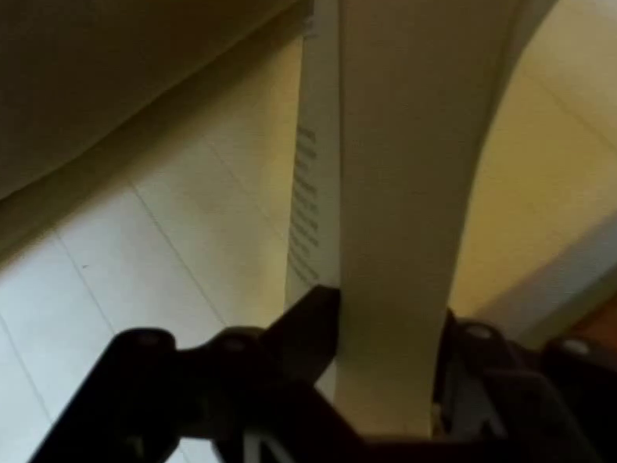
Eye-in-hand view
Comparing the spot at <546, 418> with the spot at <138, 217>, the object at greater depth is the spot at <138, 217>.
Looking at the spot at <257, 321> and the spot at <273, 89>, what sits nearer the lens is the spot at <257, 321>.
The camera is separated from the spot at <223, 296> by 473 millimetres.
The spot at <263, 144> is at a depth of 513 millimetres.
Along the camera's viewing axis, the spot at <17, 259> is 505 millimetres out.
The segment joining the spot at <138, 217> and the spot at <546, 418> has a length of 454 millimetres.
